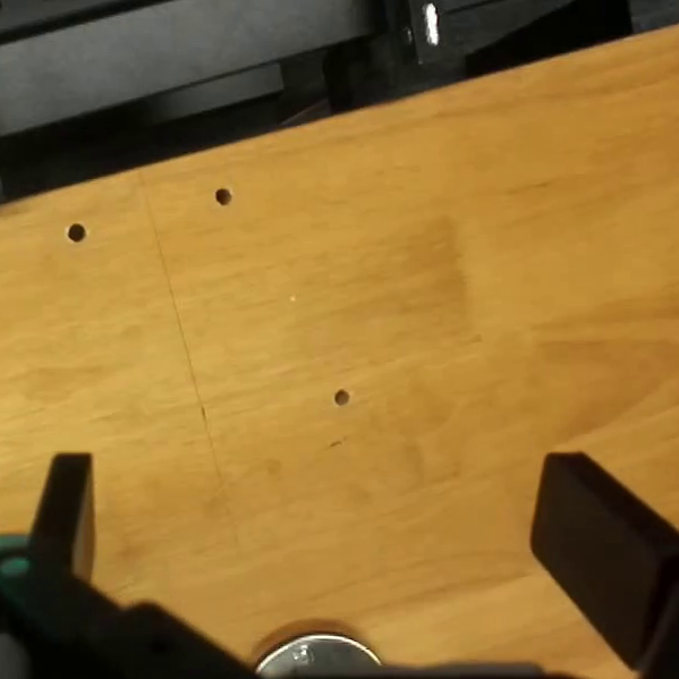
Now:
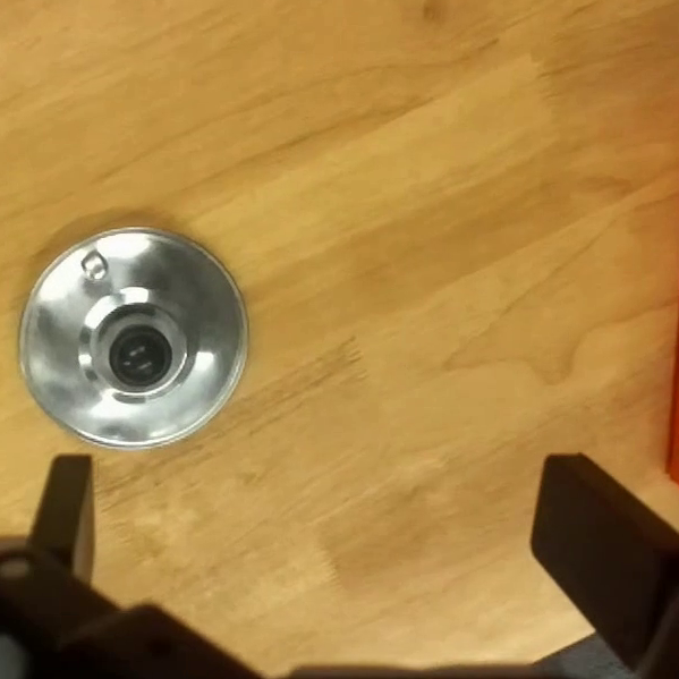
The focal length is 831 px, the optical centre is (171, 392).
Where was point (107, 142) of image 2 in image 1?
[336, 580]
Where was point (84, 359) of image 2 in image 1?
out of view
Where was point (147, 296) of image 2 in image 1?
out of view
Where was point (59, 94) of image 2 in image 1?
[313, 549]
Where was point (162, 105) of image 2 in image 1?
[376, 563]
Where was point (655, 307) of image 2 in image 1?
out of view
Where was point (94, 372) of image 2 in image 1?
out of view
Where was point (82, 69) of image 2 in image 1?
[331, 536]
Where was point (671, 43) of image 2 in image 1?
out of view
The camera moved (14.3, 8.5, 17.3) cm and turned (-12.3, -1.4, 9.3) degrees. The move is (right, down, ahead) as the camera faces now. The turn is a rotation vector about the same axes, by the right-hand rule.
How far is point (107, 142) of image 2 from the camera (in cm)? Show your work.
Match in image 1: (336, 580)
Lens distortion: small
With the camera's turn undone = (336, 580) rotated by (12.3, 1.4, -9.3) degrees = (367, 370)
Parallax in x = 367 - 107 = 260 px
Pixels from centre = 367 - 171 = 196 px
Depth = (focal length * move right - pixels from centre * move ahead) / parallax = (831 * 14.3 - 196 * 17.3) / 260 = (11883.3 - 3390.8) / 260 = 8492.5 / 260 = 32.7 cm
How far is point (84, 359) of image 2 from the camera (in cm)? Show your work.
Match in image 1: out of view, so can't triangulate
Depth: about 35.2 cm
